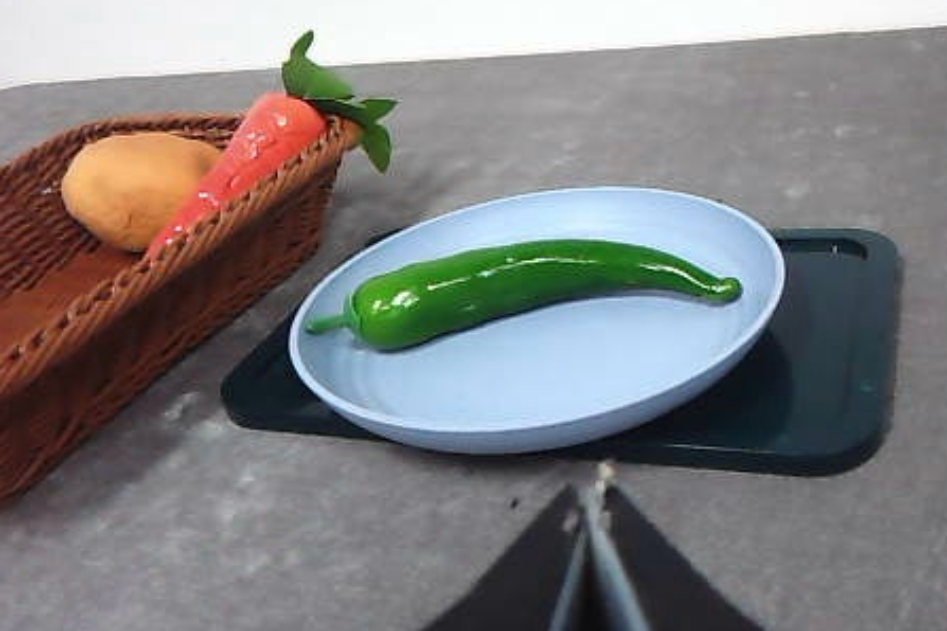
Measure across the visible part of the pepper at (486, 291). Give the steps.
True size ≈ 14.5 cm
Opposite edges: (344, 312), (690, 262)
Size in the image = √((690 - 344)² + (312 - 262)²) = 350 px
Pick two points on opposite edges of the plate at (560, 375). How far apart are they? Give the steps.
True size ≈ 18.7 cm
Opposite edges: (298, 374), (782, 267)
Size in the image = √((782 - 298)² + (374 - 267)²) = 496 px
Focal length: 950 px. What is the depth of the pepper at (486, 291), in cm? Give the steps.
Depth = focal length · true size / size in the image = 950 · 14.5 / 350 = 39.4 cm
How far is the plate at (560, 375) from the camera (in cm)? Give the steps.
Depth = focal length · true size / size in the image = 950 · 18.7 / 496 = 35.8 cm
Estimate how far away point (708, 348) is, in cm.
37.2
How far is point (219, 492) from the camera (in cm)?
35.2
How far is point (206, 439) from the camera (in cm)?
38.1
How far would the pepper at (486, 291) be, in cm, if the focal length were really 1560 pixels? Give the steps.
Depth = focal length · true size / size in the image = 1560 · 14.5 / 350 = 64.6 cm
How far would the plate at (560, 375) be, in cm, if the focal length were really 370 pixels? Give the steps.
Depth = focal length · true size / size in the image = 370 · 18.7 / 496 = 13.9 cm
